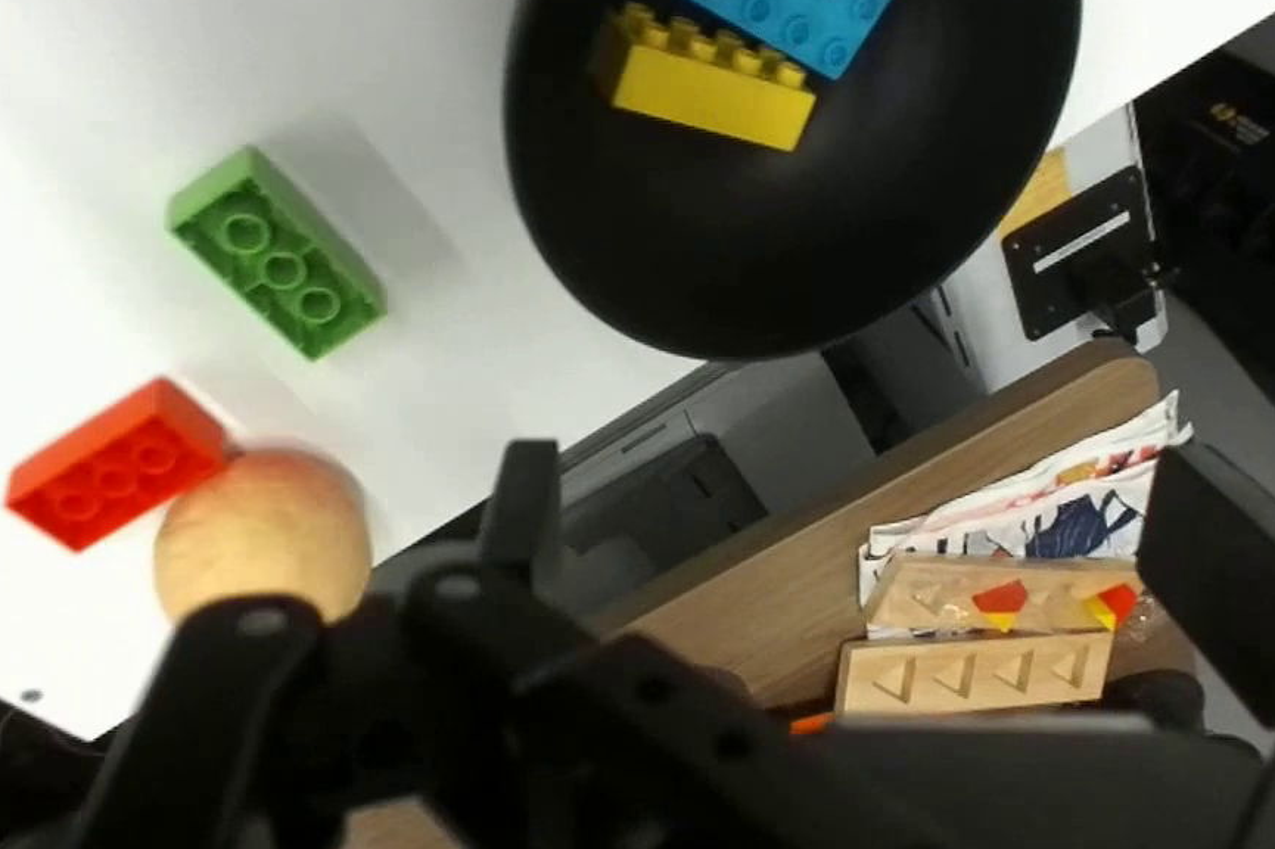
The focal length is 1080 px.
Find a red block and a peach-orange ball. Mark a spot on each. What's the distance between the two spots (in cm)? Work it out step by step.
Red block: pixel (118, 465), depth ≈ 36.4 cm
Peach-orange ball: pixel (266, 528), depth ≈ 36.0 cm
Difference in the image plane ≈ 5.5 cm
Depth difference = 36.4 − 36.0 = 0.4 cm
Distance = √(difference in the image plane² + depth difference²) = √(5.5² + 0.4²) = 5.5 cm
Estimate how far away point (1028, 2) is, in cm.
31.4
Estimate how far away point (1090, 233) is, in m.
1.04
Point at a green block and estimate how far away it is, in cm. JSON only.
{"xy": [276, 254], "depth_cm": 33.1}
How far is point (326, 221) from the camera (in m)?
0.35
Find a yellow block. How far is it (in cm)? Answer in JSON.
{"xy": [714, 93], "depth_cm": 33.0}
